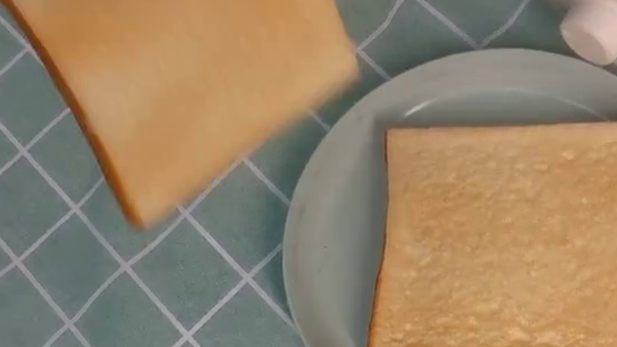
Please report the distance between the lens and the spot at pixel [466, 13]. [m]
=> 0.527 meters
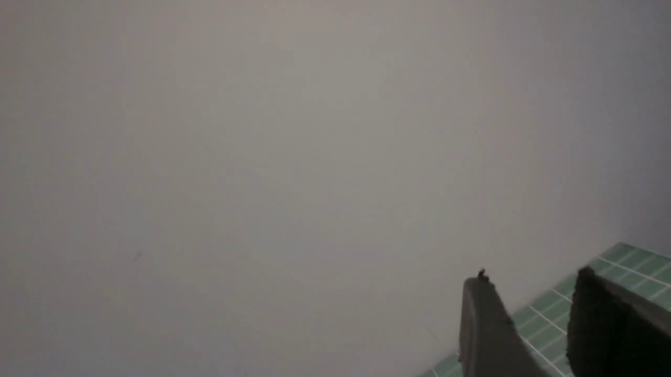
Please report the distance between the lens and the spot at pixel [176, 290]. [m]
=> 0.662 meters
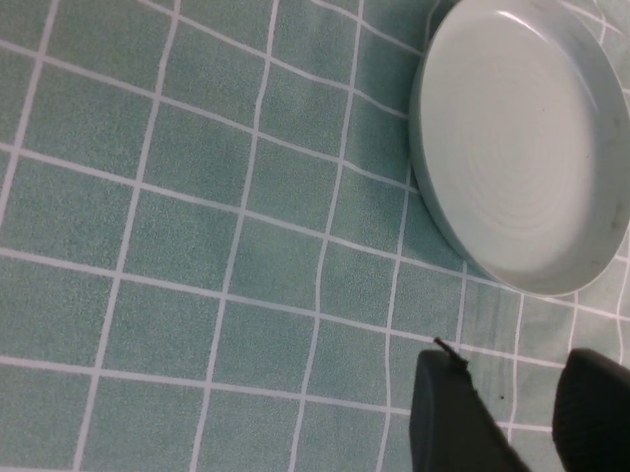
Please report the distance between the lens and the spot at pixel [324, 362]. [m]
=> 0.280 meters
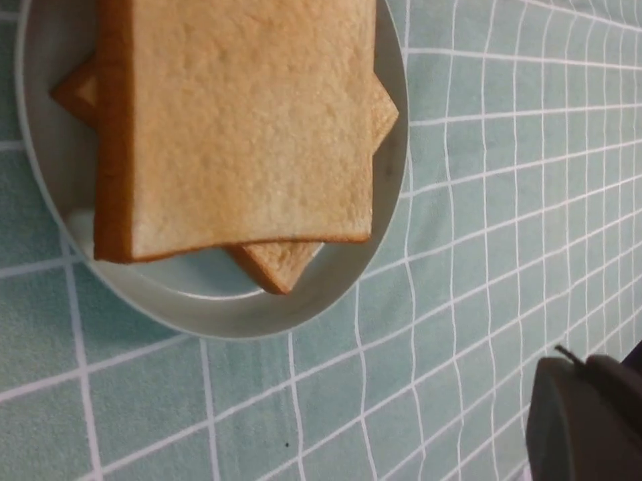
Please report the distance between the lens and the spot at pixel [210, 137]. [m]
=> 0.194 meters
